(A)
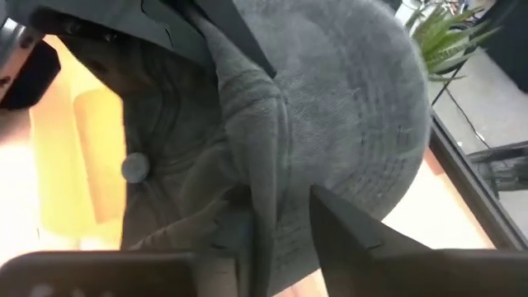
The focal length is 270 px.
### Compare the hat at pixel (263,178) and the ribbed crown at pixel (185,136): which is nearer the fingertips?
the hat

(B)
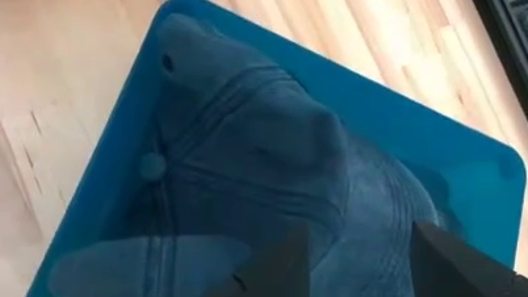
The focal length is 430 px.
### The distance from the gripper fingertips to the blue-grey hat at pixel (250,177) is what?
13.6 centimeters

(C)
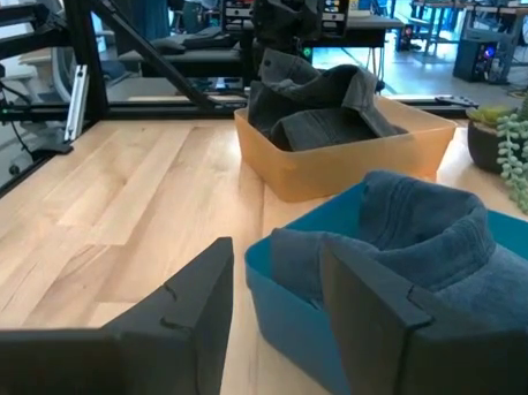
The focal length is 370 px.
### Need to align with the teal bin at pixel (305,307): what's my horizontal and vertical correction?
right 2.2 centimeters, then down 8.0 centimeters

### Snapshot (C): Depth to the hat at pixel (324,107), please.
45.8 centimeters

